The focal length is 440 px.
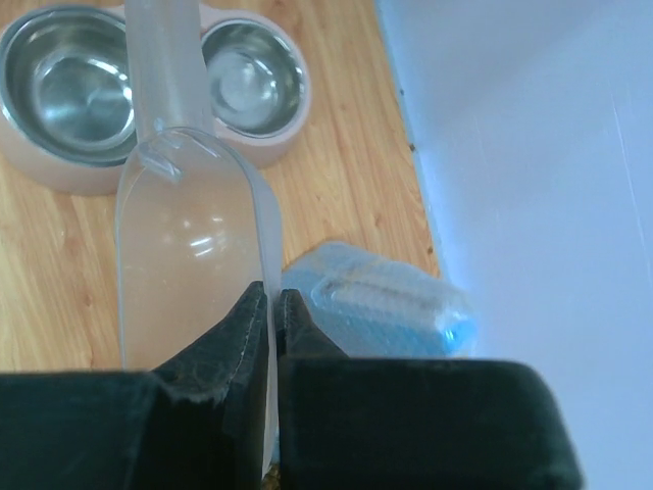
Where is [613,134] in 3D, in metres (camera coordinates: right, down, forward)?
(0.284, -0.110, 0.455)

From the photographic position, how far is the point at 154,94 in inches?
5.72

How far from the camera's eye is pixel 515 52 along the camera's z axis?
502mm

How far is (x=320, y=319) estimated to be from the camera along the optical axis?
0.441 metres

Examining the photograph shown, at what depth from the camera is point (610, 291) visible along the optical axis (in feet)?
1.639

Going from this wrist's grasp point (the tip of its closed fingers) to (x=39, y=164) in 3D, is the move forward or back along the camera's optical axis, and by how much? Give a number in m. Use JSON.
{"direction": "forward", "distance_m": 0.183}

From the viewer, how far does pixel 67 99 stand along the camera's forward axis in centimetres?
36.1

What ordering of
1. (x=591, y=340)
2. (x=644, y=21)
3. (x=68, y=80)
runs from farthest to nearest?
(x=591, y=340)
(x=644, y=21)
(x=68, y=80)

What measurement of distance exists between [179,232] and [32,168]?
270 millimetres

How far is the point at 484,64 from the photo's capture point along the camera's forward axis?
53.3 centimetres

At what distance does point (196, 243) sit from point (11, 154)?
0.928 ft

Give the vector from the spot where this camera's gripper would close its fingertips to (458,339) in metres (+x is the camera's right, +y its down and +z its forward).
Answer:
(0.116, 0.054, 0.190)

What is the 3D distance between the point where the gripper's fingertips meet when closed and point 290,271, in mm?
330

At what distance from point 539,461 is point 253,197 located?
13.0 centimetres

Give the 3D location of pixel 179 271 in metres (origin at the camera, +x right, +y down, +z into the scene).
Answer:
(-0.054, 0.010, 0.156)

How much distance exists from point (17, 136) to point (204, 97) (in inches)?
9.59

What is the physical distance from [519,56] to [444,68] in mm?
99

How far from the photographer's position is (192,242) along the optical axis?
0.155 m

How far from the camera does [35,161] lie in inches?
12.96

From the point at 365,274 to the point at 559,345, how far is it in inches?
12.09

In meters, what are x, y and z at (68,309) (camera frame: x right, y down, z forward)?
(-0.227, 0.057, 0.367)

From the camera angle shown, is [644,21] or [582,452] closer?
[644,21]

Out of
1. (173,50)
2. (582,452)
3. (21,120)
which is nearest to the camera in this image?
(173,50)

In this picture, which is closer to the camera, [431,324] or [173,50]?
[173,50]

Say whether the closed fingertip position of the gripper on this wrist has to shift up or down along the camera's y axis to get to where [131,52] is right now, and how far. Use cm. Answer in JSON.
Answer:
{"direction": "up", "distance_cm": 8.8}

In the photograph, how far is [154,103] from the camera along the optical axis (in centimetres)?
14.5

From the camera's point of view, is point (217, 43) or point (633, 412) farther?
point (633, 412)
